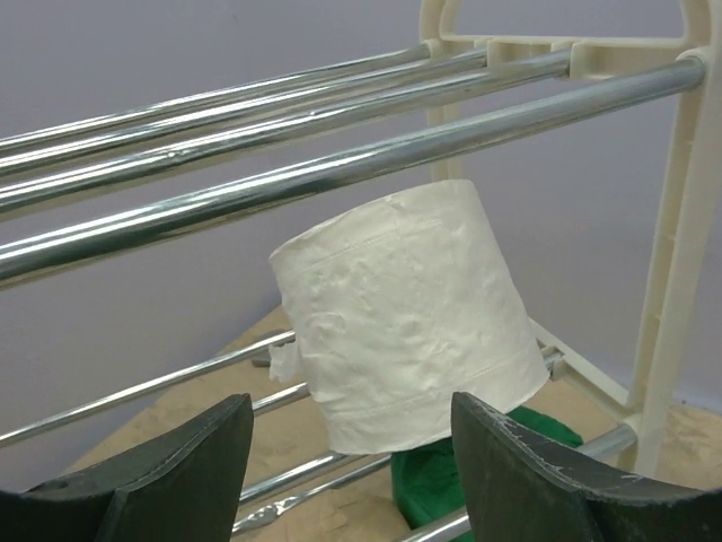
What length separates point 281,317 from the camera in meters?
0.709

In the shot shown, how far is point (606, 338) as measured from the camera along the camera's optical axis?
50.5cm

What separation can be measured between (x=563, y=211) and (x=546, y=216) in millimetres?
18

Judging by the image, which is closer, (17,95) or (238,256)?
(17,95)

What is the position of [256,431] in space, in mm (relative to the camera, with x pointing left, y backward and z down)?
(112, -522, 173)

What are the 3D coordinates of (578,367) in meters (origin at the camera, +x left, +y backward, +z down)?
(-0.117, -0.264, 0.052)

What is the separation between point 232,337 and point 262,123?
1.871 ft

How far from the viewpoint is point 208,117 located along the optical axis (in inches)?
8.27

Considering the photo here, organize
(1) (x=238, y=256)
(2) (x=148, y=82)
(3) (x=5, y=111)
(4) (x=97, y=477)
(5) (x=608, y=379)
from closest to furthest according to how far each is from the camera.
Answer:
(4) (x=97, y=477) → (5) (x=608, y=379) → (3) (x=5, y=111) → (2) (x=148, y=82) → (1) (x=238, y=256)

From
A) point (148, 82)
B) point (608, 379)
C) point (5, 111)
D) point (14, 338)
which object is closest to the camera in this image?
point (608, 379)

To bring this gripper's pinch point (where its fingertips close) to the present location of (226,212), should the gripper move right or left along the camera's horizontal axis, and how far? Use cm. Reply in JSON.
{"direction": "left", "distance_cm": 2.8}

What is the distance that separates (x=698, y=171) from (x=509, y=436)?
0.412ft

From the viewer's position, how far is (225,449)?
0.369ft

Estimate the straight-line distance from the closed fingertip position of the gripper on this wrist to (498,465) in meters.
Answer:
0.057

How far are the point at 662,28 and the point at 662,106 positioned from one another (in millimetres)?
56

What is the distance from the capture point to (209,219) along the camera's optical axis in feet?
0.377

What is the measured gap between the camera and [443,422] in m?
0.195

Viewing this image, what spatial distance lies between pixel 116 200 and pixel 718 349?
620mm

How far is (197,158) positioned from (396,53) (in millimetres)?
151

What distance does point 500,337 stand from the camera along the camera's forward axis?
0.208 meters

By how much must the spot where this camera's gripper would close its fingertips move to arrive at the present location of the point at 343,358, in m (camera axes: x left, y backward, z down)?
(0.004, -0.063, -0.001)

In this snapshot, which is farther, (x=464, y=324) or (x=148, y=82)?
(x=148, y=82)

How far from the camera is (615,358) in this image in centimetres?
50.9

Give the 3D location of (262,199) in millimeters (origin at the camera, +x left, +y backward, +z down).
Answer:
(24, -117, -17)

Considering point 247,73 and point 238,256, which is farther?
point 238,256

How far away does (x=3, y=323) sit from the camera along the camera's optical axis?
46.9cm

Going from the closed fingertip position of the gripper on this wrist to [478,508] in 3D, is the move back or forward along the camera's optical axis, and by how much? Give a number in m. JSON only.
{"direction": "back", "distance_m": 0.033}
